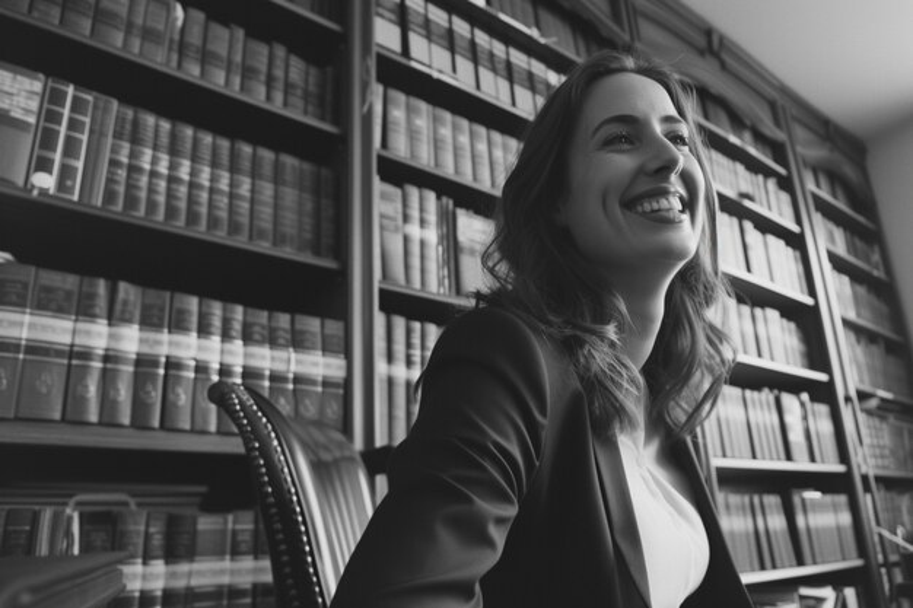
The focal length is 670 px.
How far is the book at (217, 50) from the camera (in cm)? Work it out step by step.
Edges: (218, 23), (212, 83)
True size ~ 13.1 cm
Size in the image = sqrt((218 - 212)**2 + (83 - 23)**2) = 60 px
Distance from the camera = focal length * true size / size in the image = 670 * 13.1 / 60 = 146.3 cm
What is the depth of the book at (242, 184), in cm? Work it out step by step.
Edges: (242, 141), (239, 239)
True size ~ 20.4 cm
Size in the image = sqrt((242 - 239)**2 + (239 - 141)**2) = 98 px
Distance from the camera = focal length * true size / size in the image = 670 * 20.4 / 98 = 139.5 cm
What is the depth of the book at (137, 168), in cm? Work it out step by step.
Edges: (146, 111), (132, 214)
True size ~ 19.8 cm
Size in the image = sqrt((146 - 132)**2 + (214 - 111)**2) = 104 px
Distance from the camera = focal length * true size / size in the image = 670 * 19.8 / 104 = 127.6 cm
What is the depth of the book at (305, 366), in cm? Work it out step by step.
Edges: (307, 315), (308, 419)
True size ~ 20.9 cm
Size in the image = sqrt((308 - 307)**2 + (419 - 315)**2) = 104 px
Distance from the camera = focal length * true size / size in the image = 670 * 20.9 / 104 = 134.6 cm
